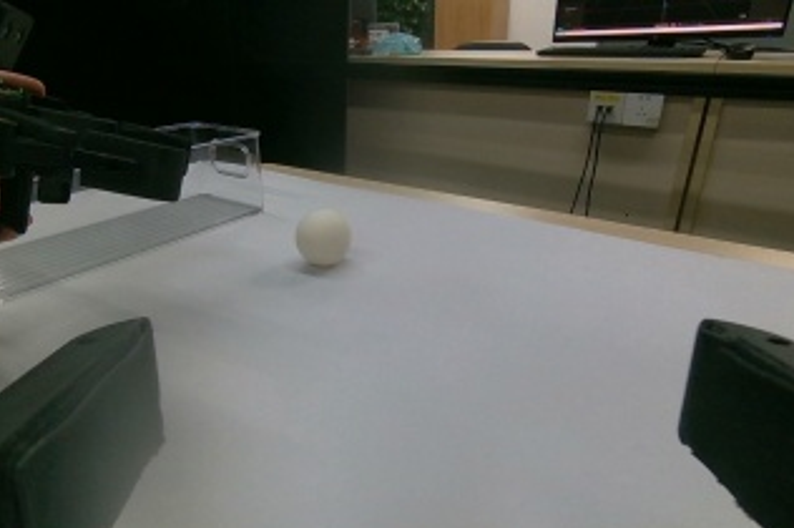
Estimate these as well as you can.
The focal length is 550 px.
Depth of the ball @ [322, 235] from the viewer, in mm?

~378 millimetres

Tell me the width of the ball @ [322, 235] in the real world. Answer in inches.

~1.5 inches

